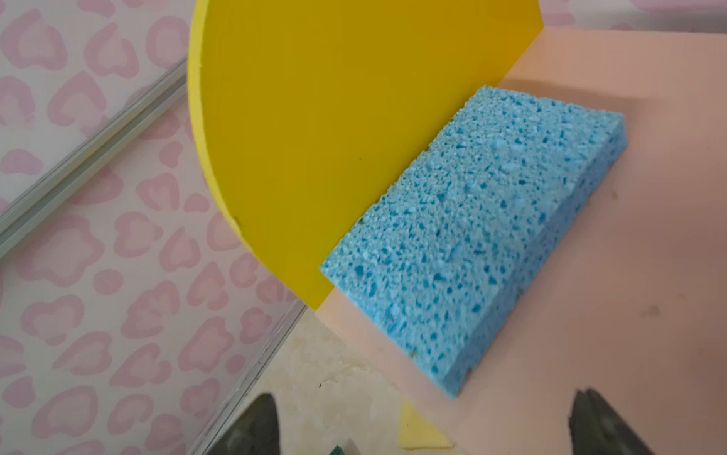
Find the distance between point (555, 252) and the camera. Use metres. 0.151m.
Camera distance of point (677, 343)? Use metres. 0.115m.
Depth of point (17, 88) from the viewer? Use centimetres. 54.0cm.
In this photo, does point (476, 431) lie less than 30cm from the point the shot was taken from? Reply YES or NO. YES.
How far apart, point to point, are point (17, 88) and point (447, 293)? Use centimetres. 60.6cm.
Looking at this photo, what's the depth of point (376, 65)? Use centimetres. 17.2cm.
